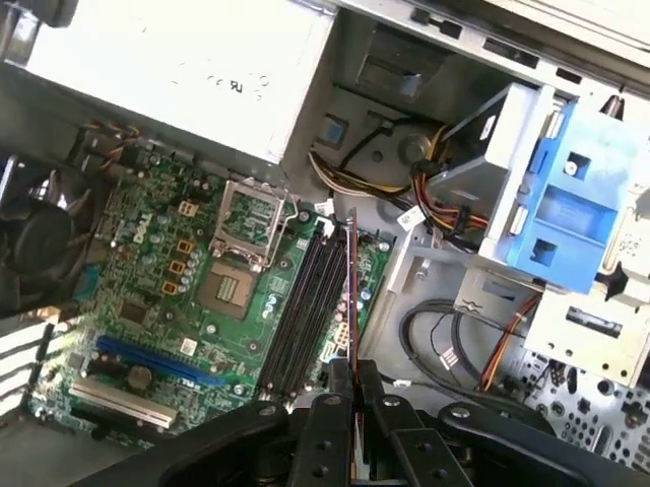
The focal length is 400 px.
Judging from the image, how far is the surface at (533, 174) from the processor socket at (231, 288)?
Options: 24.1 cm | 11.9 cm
24.1 cm
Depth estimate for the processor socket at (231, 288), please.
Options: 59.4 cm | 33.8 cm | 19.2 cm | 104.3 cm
33.8 cm
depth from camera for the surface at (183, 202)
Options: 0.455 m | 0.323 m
0.323 m
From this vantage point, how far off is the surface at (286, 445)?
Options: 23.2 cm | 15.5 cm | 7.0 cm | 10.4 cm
10.4 cm
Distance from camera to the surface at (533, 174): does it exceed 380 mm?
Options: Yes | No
No
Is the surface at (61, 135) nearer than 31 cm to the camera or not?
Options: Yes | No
Yes
